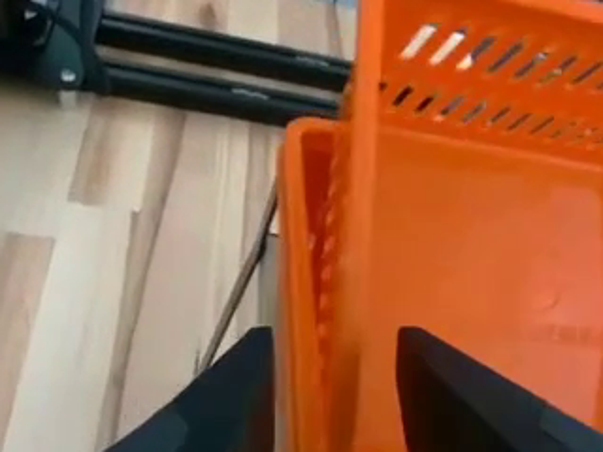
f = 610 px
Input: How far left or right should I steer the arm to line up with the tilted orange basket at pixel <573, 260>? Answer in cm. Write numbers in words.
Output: right: eight centimetres
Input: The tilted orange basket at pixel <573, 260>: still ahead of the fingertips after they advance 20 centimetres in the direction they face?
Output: nope
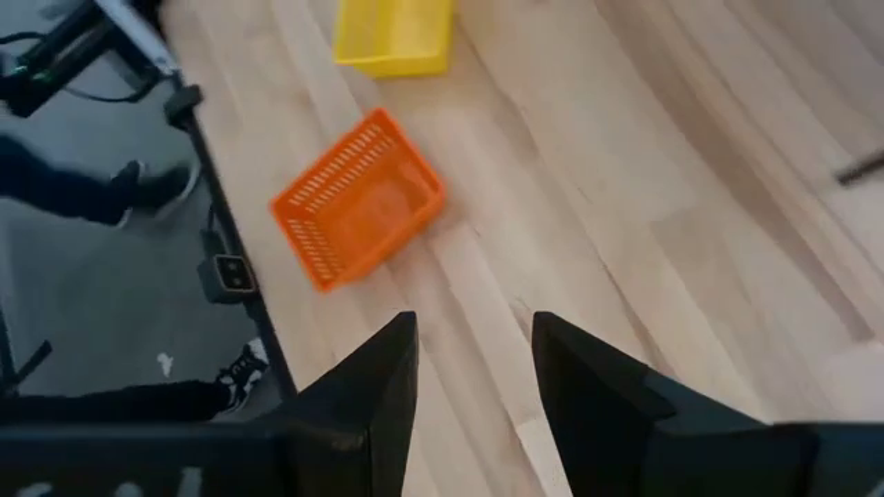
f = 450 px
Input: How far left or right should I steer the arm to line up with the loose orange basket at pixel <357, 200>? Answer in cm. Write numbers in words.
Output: left: ten centimetres
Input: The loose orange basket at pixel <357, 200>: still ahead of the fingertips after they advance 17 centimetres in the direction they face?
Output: yep
